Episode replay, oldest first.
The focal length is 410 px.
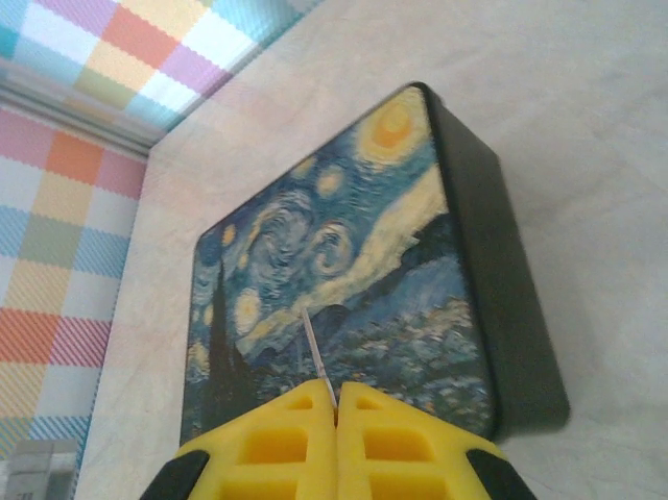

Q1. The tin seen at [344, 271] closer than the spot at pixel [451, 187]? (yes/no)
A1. no

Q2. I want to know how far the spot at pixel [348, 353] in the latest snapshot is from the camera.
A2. ~19.9 cm

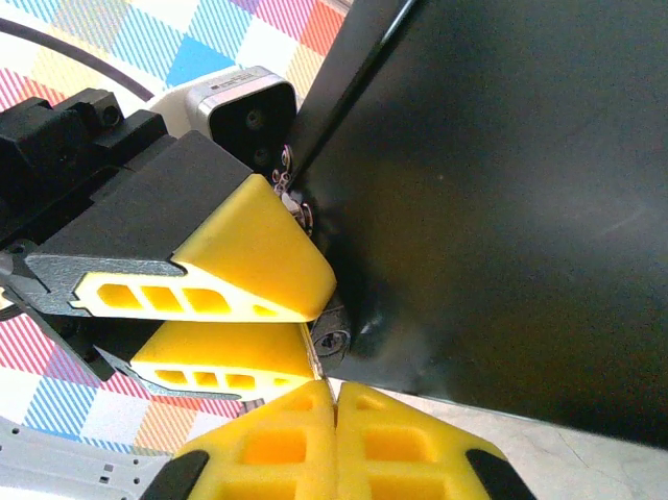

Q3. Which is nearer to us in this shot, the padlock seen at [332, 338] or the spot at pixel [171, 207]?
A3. the spot at pixel [171, 207]

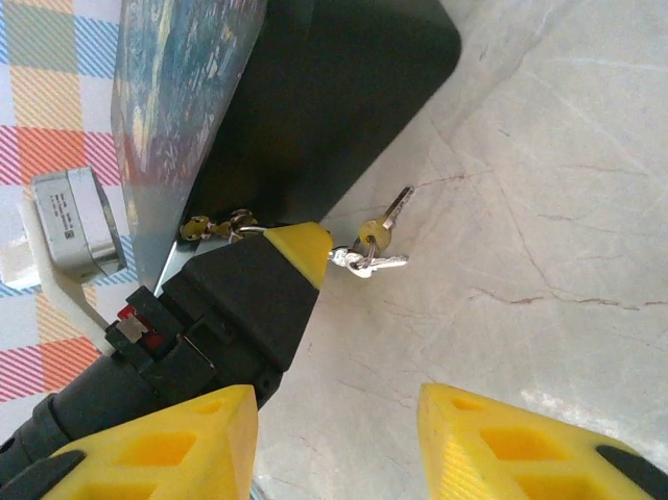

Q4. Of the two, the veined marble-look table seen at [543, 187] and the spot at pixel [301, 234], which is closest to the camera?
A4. the veined marble-look table seen at [543, 187]

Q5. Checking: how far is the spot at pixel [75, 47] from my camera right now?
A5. ~63.7 cm

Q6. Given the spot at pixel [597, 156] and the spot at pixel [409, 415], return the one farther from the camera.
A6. the spot at pixel [409, 415]

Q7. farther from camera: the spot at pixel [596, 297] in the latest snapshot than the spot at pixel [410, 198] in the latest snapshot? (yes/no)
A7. no

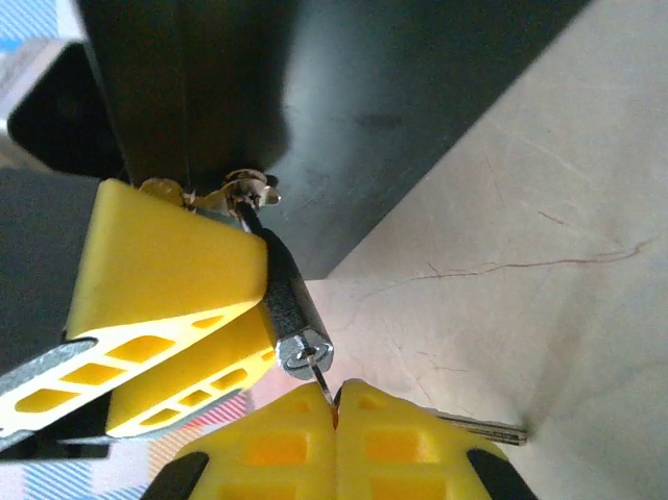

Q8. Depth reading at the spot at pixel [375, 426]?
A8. ~7.0 cm

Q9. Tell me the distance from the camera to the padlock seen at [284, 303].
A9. ~9.1 cm

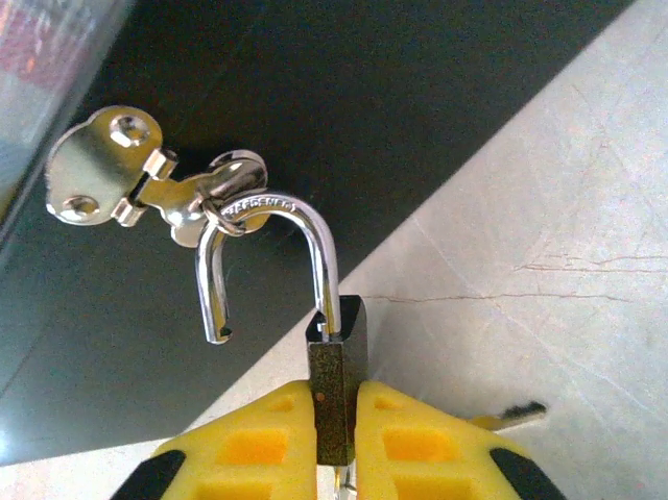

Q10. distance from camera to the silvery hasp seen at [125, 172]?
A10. ~6.6 cm

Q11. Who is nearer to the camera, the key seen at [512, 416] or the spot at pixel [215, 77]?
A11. the spot at pixel [215, 77]

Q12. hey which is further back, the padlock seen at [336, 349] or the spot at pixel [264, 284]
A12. the spot at pixel [264, 284]

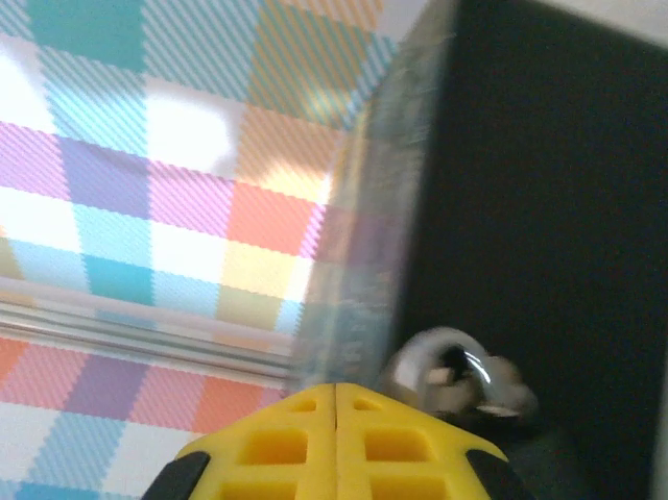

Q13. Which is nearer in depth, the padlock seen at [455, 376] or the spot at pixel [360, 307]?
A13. the padlock seen at [455, 376]

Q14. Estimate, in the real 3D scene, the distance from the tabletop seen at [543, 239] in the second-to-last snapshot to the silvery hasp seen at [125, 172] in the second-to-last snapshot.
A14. ~8.7 cm

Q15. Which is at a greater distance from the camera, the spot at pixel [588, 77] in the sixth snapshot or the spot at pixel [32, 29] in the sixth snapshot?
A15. the spot at pixel [32, 29] in the sixth snapshot

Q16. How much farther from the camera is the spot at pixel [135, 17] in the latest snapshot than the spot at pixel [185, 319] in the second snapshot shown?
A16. 21.3 cm

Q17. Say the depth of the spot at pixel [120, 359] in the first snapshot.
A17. ~67.3 cm

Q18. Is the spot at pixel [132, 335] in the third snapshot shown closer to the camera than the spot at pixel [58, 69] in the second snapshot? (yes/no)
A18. yes

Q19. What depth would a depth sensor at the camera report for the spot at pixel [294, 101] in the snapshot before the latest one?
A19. ~7.3 cm

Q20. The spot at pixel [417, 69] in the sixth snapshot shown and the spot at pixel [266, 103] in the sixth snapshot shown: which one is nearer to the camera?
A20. the spot at pixel [417, 69] in the sixth snapshot shown

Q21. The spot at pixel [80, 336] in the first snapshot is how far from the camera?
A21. ~76.3 cm

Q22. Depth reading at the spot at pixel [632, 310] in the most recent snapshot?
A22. ~10.8 cm

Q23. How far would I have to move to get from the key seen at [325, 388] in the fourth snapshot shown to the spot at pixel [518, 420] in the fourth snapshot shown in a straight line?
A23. ~4.8 cm

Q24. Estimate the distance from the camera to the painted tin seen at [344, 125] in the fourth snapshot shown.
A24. ~9.8 cm

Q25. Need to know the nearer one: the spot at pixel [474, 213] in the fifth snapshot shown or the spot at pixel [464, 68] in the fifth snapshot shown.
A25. the spot at pixel [464, 68] in the fifth snapshot shown

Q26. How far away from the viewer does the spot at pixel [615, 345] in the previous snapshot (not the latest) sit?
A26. ~8.1 cm

